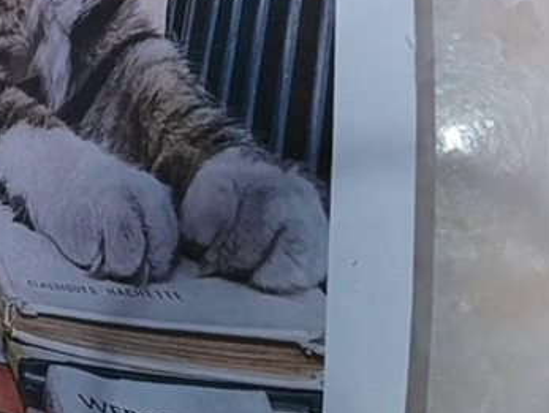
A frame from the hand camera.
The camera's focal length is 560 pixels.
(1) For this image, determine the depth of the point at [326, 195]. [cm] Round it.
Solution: About 10 centimetres.
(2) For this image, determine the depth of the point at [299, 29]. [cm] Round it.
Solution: About 11 centimetres.
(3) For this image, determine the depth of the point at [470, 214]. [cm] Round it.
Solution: About 10 centimetres.
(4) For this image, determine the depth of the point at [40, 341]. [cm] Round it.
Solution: About 14 centimetres.
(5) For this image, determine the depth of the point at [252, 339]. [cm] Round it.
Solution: About 11 centimetres.
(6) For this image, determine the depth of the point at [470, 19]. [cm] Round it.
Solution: About 10 centimetres.
